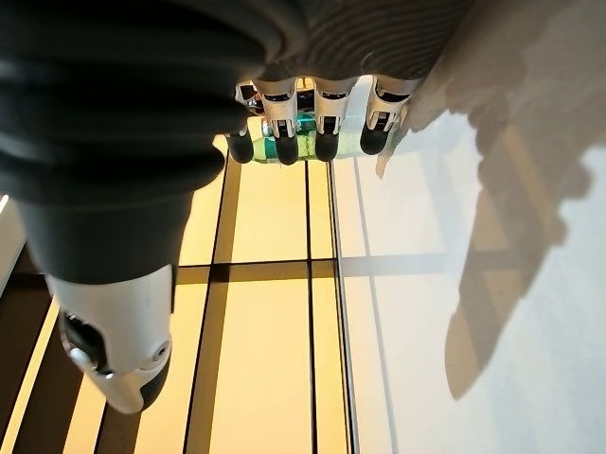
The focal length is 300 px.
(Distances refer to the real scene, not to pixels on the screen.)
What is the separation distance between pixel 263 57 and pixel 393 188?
141 millimetres

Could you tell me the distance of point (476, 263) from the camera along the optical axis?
3.55 inches

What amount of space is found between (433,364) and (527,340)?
0.225 feet

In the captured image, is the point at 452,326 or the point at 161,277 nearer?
the point at 161,277

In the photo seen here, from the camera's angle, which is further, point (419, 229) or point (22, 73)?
point (419, 229)

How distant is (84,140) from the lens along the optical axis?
0.048 metres

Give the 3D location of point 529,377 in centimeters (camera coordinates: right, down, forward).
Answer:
(5.4, 3.1, 6.7)

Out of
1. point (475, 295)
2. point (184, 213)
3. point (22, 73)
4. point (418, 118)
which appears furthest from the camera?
point (418, 118)

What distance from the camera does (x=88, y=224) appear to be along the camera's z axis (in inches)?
2.10

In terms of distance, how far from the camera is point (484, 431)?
0.087m

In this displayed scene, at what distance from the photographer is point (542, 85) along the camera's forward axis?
6.1cm

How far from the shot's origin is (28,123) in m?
0.045

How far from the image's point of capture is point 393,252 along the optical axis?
18.9 centimetres

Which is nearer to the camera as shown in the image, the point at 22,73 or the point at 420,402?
the point at 22,73

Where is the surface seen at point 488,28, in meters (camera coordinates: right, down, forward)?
(0.053, -0.056, 0.078)

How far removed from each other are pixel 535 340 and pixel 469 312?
3.0cm

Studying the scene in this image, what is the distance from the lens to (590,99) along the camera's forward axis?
0.050 meters

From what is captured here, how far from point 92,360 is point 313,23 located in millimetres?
96

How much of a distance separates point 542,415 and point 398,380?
13.8cm

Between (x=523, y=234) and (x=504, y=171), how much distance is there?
0.017 m

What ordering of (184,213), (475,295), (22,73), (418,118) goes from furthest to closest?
1. (418,118)
2. (475,295)
3. (184,213)
4. (22,73)

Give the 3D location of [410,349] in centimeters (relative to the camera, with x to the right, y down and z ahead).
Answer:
(6.5, 5.8, 16.1)

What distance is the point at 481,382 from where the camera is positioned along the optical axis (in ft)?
0.291
